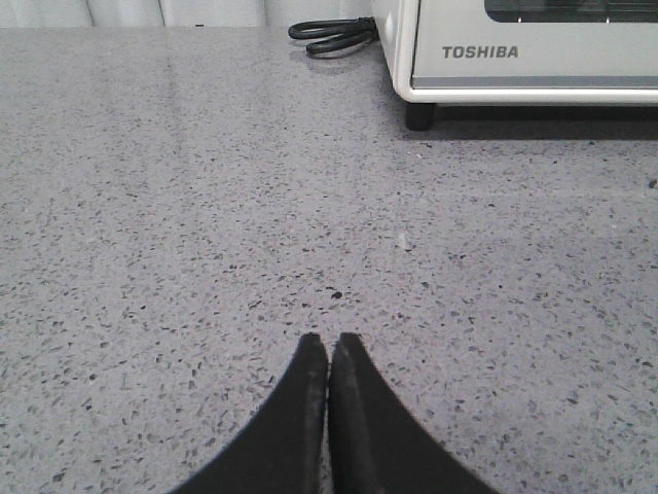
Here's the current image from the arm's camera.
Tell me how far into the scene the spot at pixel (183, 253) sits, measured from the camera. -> 22.8 centimetres
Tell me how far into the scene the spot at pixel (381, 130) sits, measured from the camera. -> 33.5 centimetres
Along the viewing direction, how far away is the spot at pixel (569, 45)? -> 27.7 centimetres
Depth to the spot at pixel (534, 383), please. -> 16.7 centimetres
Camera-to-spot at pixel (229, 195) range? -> 27.0 centimetres
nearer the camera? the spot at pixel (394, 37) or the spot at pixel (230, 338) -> The spot at pixel (230, 338)
